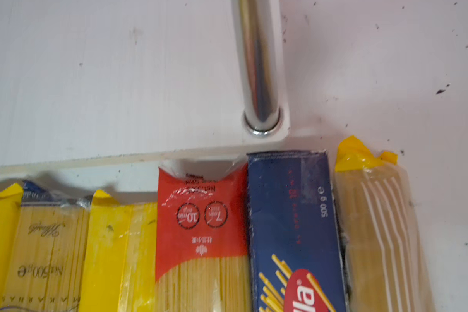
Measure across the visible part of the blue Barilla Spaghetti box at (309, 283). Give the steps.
Real span: about 6.9 cm
Edges: (252, 289), (343, 281)
Span in the image = sqrt((343 - 252)^2 + (289 - 281)^2) = 91 px
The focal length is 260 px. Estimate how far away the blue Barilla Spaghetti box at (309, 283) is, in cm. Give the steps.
Depth = focal length * real span / span in the image = 260 * 6.9 / 91 = 19.7 cm
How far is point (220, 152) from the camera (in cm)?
21.0
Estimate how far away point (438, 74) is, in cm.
25.3
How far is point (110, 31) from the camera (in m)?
0.239
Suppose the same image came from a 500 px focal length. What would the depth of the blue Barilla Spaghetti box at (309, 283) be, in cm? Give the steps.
Depth = focal length * real span / span in the image = 500 * 6.9 / 91 = 37.9 cm
